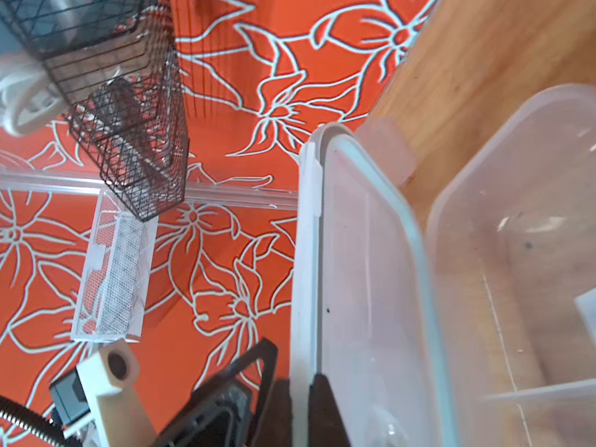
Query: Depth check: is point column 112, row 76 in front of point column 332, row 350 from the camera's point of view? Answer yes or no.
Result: no
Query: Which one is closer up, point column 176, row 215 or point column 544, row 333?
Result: point column 544, row 333
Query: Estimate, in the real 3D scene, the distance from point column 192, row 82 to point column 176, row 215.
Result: 39.2 cm
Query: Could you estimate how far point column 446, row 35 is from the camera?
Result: 33.6 cm
